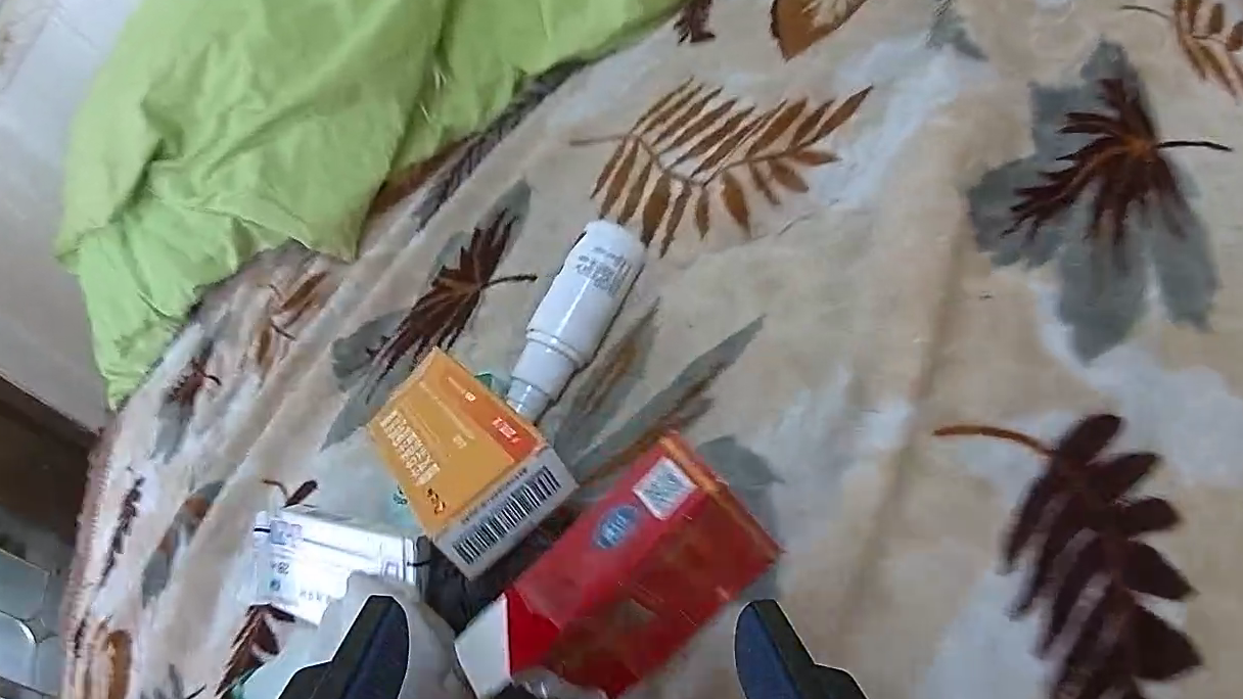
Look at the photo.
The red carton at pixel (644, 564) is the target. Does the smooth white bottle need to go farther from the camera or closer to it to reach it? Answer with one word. Closer
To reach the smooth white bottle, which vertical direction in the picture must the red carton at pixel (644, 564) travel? Up
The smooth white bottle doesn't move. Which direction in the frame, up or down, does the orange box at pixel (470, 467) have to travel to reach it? Up
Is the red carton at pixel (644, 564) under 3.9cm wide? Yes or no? No
